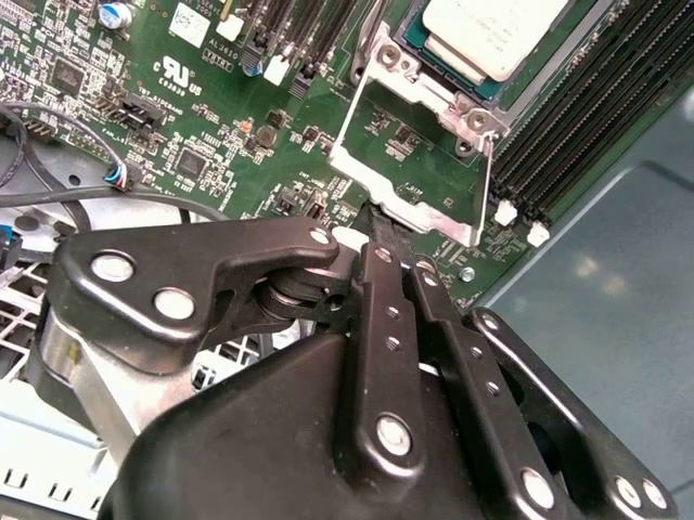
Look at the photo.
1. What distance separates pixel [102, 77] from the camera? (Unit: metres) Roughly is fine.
0.18 m
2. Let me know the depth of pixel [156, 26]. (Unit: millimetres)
167 mm
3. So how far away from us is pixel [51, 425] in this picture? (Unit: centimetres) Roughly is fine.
17 cm
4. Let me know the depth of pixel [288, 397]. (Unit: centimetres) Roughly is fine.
7 cm
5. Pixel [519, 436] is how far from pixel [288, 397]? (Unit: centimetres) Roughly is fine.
4 cm
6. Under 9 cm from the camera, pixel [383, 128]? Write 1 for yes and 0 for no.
0
